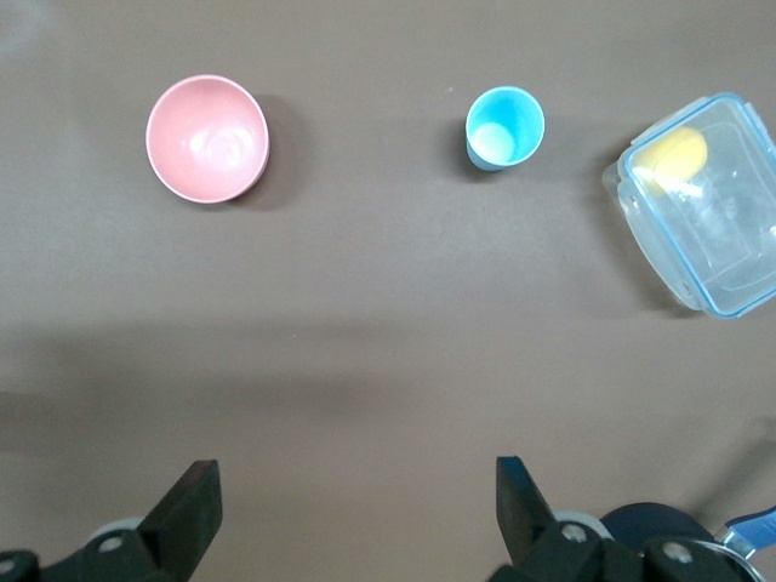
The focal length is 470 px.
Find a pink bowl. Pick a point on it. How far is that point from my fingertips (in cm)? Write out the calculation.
Where the fingertips would meet: pixel (360, 463), depth ≈ 16.4 cm
Pink bowl: pixel (206, 132), depth ≈ 53.8 cm
Ahead = object depth - fingertip depth = 53.8 - 16.4 = 37.4 cm
Right of the fingertips ≈ -20.2 cm
Down from the fingertips ≈ -24.5 cm
Distance = √(ahead² + right² + down²) = √(37.4² + (-20.2)² + (-24.5)²) = 49.1 cm
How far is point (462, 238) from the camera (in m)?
0.547
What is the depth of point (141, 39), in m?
0.549
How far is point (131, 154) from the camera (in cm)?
55.9
